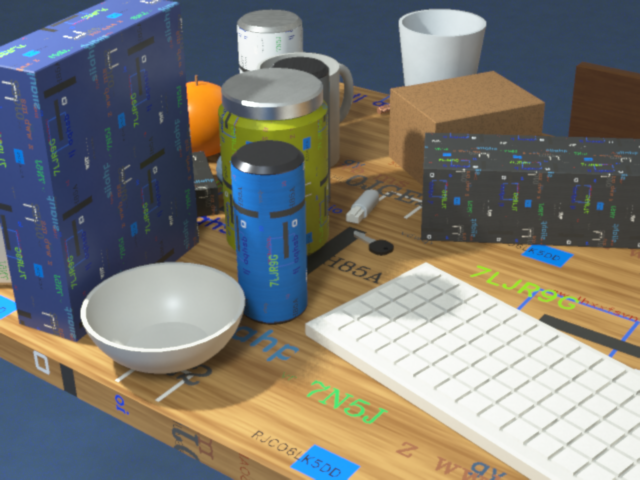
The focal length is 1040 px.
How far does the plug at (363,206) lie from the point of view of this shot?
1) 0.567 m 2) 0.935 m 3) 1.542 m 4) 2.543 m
2) 0.935 m
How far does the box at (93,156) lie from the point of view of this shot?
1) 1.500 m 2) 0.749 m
2) 0.749 m
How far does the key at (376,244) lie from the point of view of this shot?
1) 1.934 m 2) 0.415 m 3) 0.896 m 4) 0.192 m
3) 0.896 m
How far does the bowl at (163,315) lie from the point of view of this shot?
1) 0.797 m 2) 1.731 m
1) 0.797 m
